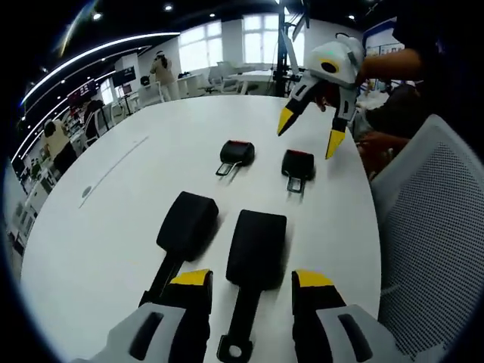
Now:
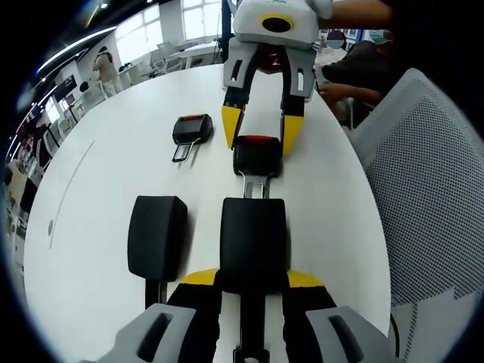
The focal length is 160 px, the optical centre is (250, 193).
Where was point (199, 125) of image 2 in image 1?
[243, 151]
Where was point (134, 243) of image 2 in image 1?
[169, 224]
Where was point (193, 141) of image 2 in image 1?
[236, 162]
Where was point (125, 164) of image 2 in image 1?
[175, 165]
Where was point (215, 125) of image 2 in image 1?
[256, 152]
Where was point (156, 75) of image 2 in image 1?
[213, 91]
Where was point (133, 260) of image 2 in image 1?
[162, 235]
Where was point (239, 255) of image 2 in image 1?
[247, 251]
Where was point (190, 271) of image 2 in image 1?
[206, 259]
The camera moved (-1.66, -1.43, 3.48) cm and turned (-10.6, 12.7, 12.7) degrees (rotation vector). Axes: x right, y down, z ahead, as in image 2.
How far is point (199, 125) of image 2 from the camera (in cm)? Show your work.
In image 1: (243, 151)
Lens distortion: too large to triangulate
Depth ~ 19.3 cm
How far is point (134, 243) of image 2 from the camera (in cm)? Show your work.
In image 1: (169, 224)
Lens distortion: too large to triangulate
Depth ~ 10.8 cm
